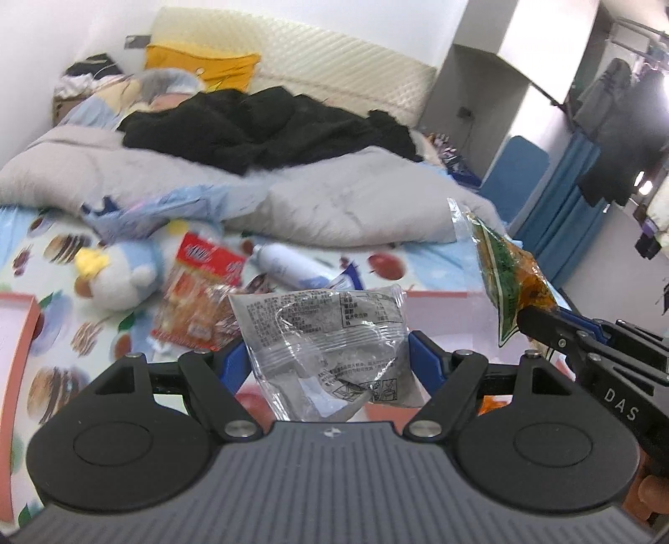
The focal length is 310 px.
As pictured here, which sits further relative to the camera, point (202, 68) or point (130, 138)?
point (202, 68)

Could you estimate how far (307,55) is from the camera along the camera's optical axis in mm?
1529

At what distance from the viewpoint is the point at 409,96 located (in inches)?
71.46

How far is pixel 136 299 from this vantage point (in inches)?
14.83

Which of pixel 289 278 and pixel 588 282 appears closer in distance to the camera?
pixel 289 278

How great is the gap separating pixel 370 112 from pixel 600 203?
174.0 centimetres

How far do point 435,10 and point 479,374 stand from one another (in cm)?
227.0

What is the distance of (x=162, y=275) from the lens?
15.95 inches

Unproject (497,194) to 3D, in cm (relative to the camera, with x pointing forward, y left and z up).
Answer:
(179.1, -105.1, 43.7)

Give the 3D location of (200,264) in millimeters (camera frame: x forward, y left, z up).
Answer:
(423, 192, -3)

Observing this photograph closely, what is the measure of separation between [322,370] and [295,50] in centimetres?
187.6

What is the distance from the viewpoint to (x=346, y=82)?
66.00 inches

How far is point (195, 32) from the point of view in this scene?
125.9 centimetres

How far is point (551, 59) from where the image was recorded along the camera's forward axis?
1.304 metres

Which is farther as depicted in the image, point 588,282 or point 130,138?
point 588,282

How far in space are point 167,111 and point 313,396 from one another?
945 mm

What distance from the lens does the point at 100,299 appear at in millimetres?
350

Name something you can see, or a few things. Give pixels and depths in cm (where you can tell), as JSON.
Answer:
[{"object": "clear packet", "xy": [324, 339]}, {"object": "bed", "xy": [376, 260], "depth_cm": 70.2}]
